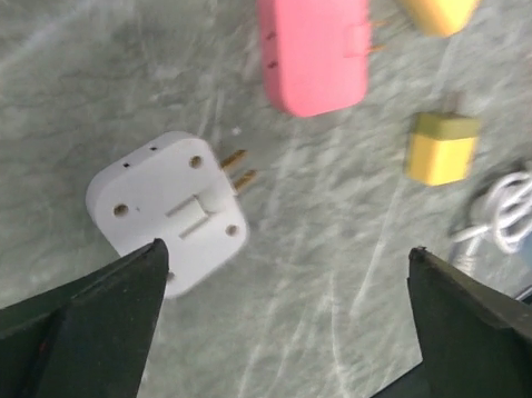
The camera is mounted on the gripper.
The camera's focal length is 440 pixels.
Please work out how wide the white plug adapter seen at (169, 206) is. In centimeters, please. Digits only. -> 5.6
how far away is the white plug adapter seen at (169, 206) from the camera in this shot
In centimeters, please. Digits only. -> 18.3
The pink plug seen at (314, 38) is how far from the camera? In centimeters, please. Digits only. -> 19.7
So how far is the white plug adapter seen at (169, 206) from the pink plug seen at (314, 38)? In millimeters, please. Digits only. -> 99
